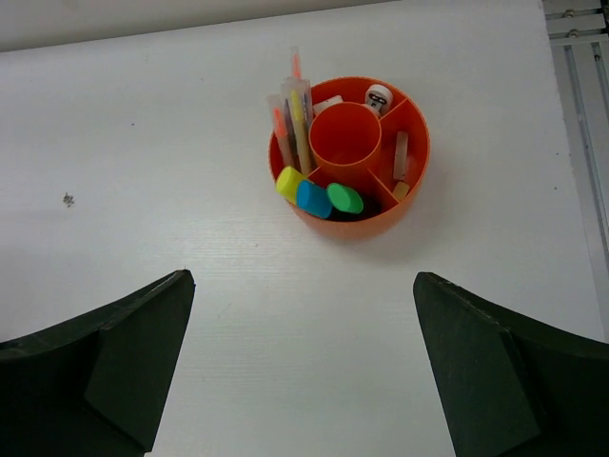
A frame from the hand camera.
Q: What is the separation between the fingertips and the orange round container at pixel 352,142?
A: 0.256 m.
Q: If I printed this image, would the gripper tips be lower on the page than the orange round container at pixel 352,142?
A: Yes.
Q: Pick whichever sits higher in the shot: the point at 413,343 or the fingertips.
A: The fingertips.
